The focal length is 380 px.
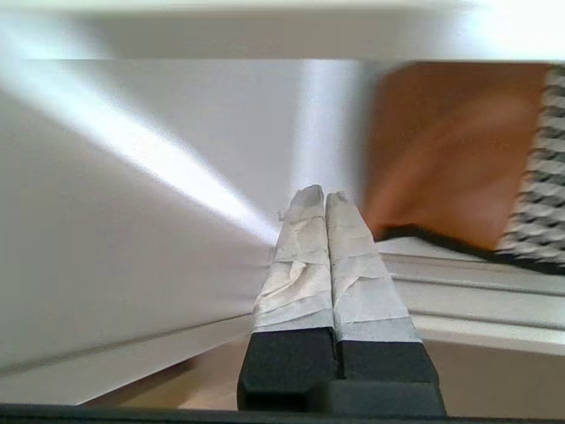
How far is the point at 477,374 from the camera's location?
20.64 inches

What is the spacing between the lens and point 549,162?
37.3 cm

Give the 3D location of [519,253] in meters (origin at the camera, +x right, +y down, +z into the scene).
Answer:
(0.253, 0.044, 0.403)

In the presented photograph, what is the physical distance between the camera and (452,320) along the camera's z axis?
0.481m

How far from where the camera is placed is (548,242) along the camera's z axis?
1.264ft

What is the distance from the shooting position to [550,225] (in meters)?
0.381

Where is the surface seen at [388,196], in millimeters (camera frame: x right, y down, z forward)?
(120, -18, 433)

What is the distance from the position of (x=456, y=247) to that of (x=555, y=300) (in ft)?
0.451

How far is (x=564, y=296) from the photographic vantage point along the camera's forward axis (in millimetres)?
464

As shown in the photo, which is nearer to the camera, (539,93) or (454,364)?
(539,93)

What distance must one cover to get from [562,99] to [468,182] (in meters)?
0.117

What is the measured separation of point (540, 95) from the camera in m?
0.366

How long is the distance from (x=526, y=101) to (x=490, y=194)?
9.5 centimetres

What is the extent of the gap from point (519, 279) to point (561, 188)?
0.151 m

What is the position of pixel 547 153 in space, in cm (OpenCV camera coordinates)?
(26.2, -5.7, 37.4)

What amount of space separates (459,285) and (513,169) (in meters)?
0.175

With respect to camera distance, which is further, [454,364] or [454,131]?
[454,364]

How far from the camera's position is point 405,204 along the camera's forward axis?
0.413m

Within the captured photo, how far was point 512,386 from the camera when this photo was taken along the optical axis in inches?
20.26

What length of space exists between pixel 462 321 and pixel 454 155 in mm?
225
